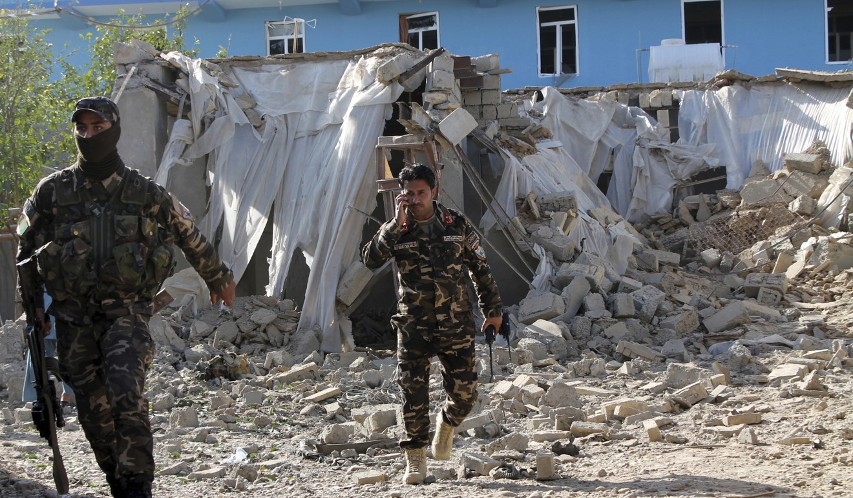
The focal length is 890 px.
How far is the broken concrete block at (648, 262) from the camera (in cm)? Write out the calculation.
Opposite edges: (636, 262), (658, 262)
Actual size: about 30.6 cm
Size in pixels = 658 - 636 = 22 px
Distance from the camera = focal length * actual size / size in pixels = 890 * 30.6 / 22 = 1237.9 cm
